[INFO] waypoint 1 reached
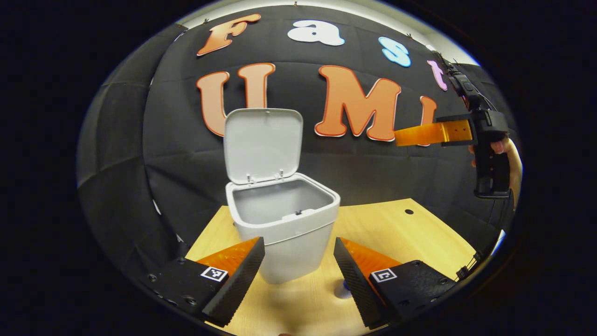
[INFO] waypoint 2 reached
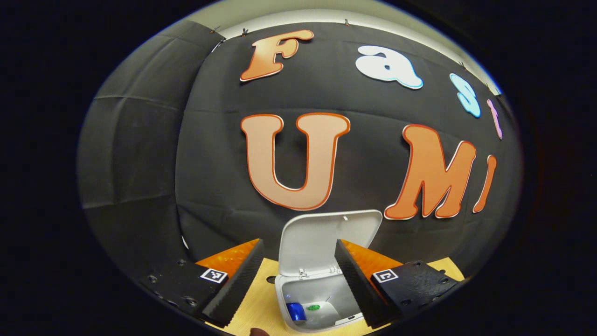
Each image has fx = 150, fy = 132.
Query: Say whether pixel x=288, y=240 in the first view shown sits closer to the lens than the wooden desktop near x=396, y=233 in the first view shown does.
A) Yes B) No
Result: A) Yes
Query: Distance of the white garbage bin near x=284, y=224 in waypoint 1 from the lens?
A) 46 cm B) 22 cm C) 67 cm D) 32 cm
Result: B) 22 cm
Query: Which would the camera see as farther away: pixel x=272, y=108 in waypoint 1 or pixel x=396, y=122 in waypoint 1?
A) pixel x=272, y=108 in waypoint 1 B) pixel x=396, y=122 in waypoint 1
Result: B) pixel x=396, y=122 in waypoint 1
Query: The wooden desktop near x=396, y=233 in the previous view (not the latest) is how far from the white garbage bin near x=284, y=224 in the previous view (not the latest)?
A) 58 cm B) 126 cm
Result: A) 58 cm
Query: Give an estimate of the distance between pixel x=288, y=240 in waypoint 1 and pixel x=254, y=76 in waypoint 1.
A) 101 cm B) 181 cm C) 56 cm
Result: C) 56 cm
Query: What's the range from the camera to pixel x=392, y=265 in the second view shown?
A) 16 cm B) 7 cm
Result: B) 7 cm
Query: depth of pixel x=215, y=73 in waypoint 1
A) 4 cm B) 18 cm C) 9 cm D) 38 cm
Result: D) 38 cm
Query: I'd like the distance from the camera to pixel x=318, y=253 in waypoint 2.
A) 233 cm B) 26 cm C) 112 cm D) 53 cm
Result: B) 26 cm
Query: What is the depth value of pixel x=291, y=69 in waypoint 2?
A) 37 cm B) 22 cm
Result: A) 37 cm
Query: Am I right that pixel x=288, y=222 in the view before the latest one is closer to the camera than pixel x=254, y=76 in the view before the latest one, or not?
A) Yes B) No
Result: A) Yes
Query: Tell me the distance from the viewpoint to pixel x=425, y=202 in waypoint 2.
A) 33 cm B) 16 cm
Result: A) 33 cm
